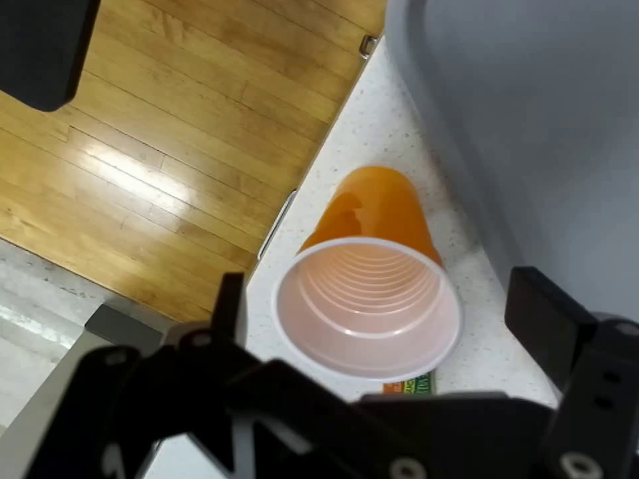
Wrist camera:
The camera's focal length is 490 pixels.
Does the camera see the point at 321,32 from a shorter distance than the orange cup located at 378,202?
No
